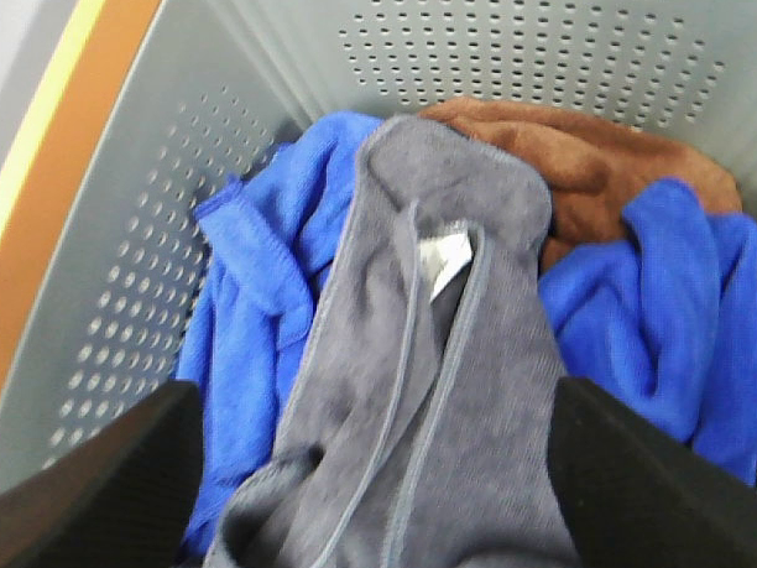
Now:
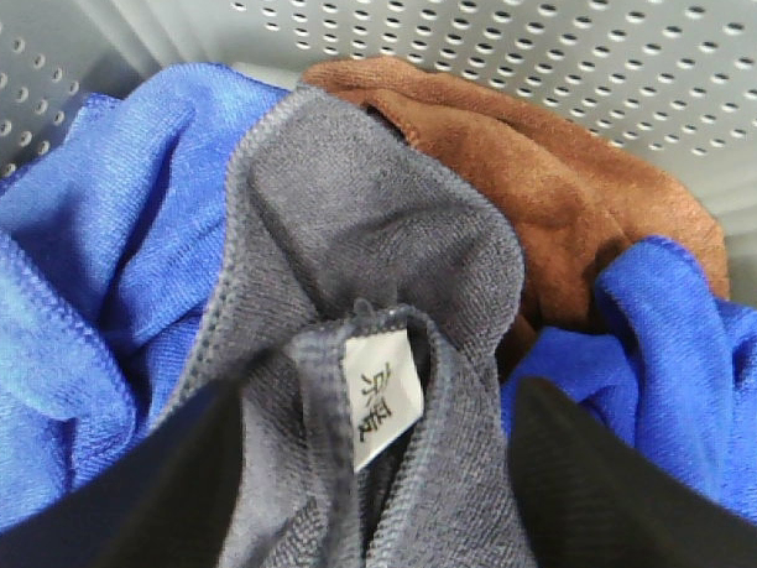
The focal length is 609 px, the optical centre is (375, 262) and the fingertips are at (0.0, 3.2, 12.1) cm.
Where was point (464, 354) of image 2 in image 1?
[506, 246]
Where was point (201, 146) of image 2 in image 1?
[343, 157]
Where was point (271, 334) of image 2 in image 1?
[382, 239]
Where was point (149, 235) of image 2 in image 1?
[316, 210]
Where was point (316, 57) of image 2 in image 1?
[415, 108]
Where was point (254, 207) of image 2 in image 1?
[371, 178]
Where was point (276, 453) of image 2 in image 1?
[389, 303]
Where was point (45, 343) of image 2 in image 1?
[263, 258]
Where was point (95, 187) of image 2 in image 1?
[286, 181]
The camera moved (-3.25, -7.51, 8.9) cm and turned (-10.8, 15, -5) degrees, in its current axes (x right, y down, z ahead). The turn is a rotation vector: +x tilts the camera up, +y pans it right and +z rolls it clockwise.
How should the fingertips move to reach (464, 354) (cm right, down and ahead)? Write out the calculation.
Match in image 1: (506, 246)
Lens distortion: small
Corrected for the turn = (506, 246) rotated by (10.8, -15, 5) degrees = (351, 135)
Parallax in y = 135 - 354 = -219 px
Pixels from centre = 135 - 262 = -127 px
Depth = (focal length · move down - pixels from centre · move ahead) / parallax = (609 · (-7.51) - (-127) · 8.9) / (-219) = (-4573.59 - (-1130.3)) / (-219) = -3443.29 / (-219) = 15.7 cm
Right of the camera = (x - centre x) · depth / focal length = (464 - 375) · 15.7 / 609 = 2.3 cm
Down from the camera = (y - centre y) · depth / focal length = (354 - 262) · 15.7 / 609 = 2.4 cm
Offset = (right, down, depth) - fingertips = (2.3, 2.4, 15.7) - (0.0, 3.2, 12.1) = (2.3, -0.8, 3.6) cm
Is that point where the fingertips would close? no
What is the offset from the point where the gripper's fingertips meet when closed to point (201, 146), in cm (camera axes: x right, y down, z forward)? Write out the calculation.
Match in image 1: (343, 157)
Lens distortion: small
Corrected for the turn = (343, 157) rotated by (10.8, -15, 5) degrees = (186, 14)
Parallax in y = 14 - 146 = -132 px
Pixels from centre = 14 - 262 = -248 px
Depth = (focal length · move down - pixels from centre · move ahead) / parallax = (609 · (-7.51) - (-248) · 8.9) / (-132) = (-4573.59 - (-2207.2)) / (-132) = -2366.39 / (-132) = 17.9 cm
Right of the camera = (x - centre x) · depth / focal length = (201 - 375) · 17.9 / 609 = -5.1 cm
Down from the camera = (y - centre y) · depth / focal length = (146 - 262) · 17.9 / 609 = -3.4 cm
Offset = (right, down, depth) - fingertips = (-5.1, -3.4, 17.9) - (0.0, 3.2, 12.1) = (-5.1, -6.6, 5.8) cm
Is that point where the fingertips would close? no
